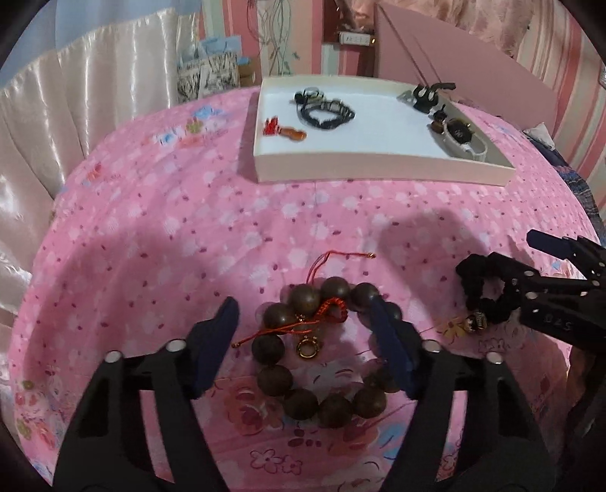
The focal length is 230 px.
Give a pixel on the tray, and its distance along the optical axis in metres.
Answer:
(379, 170), 0.207 metres

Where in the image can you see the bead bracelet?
(322, 352)

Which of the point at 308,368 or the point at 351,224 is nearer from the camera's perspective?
the point at 308,368

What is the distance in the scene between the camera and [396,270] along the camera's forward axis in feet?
0.525

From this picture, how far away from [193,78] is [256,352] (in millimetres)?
758

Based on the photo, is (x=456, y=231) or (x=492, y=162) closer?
(x=456, y=231)

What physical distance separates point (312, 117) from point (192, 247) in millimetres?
216

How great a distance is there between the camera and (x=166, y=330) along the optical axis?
13.1 cm

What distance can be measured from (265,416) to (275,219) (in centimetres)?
14.4

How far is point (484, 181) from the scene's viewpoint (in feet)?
0.720

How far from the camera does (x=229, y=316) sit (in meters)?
0.095

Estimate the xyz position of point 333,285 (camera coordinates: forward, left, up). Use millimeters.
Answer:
(138, -18, -27)

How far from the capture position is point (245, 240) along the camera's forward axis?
17.5 centimetres

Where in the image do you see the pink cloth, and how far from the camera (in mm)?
(152, 227), 176 mm

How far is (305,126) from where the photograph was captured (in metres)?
0.270

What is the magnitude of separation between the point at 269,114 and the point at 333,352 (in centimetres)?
30.0

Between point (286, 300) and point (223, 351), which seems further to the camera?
point (286, 300)

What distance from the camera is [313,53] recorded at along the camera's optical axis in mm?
845

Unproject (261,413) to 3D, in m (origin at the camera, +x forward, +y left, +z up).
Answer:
(0.106, 0.024, -0.099)

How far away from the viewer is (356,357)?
127 millimetres
